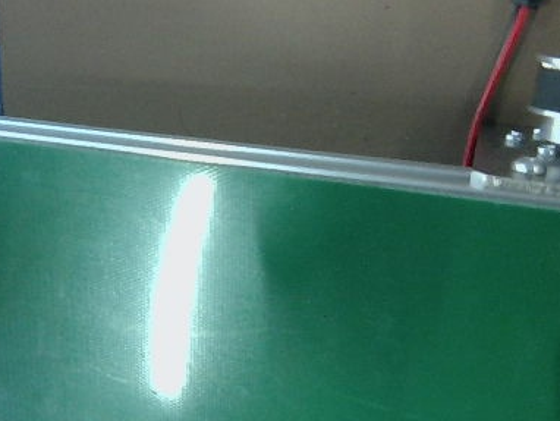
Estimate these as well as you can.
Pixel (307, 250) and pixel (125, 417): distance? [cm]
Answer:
7.9 centimetres.
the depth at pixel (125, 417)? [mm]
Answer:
198 millimetres.
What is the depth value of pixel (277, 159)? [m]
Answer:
0.171 metres.
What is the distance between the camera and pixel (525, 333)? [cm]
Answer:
15.9 centimetres.
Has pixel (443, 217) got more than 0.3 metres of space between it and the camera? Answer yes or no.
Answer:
No.
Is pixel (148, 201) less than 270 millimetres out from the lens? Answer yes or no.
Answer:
Yes.
